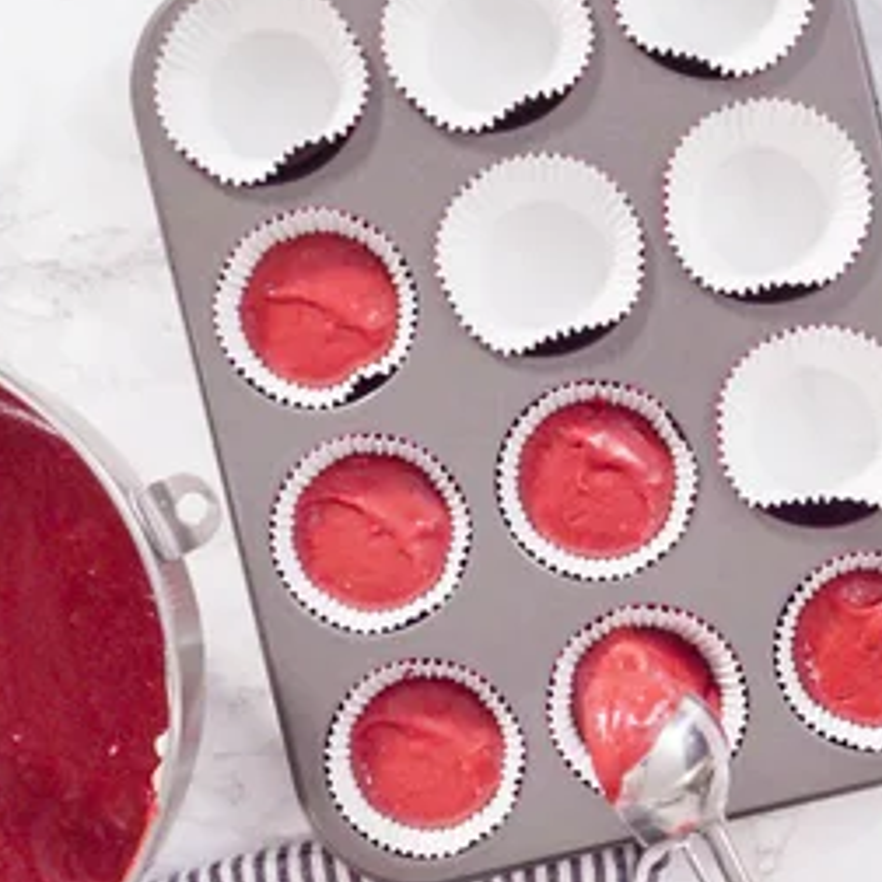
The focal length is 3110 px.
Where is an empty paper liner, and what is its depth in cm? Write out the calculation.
Pixel: (257, 78)
Endpoints: (162, 124), (348, 33)
Apparent size = √((348 − 162)² + (124 − 33)²) = 207 px
Real size ≈ 6.9 cm
Distance from the camera = focal length × real size ÷ apparent size = 3110 × 6.9 ÷ 207 = 103.7 cm
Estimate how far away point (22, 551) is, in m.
0.961
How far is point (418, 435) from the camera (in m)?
1.026
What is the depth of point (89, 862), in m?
0.969
